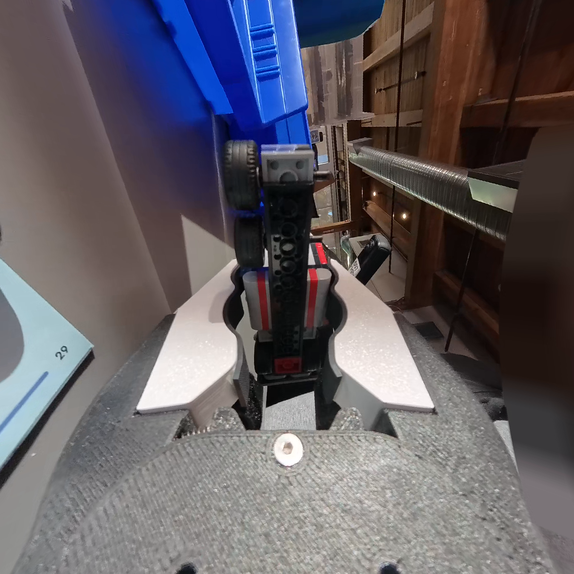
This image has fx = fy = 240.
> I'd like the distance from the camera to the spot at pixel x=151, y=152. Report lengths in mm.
132
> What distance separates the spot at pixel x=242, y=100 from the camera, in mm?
225
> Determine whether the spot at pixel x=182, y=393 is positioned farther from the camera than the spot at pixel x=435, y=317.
No
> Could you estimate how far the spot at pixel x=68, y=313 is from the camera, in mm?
74
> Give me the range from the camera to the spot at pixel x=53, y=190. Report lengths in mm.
74
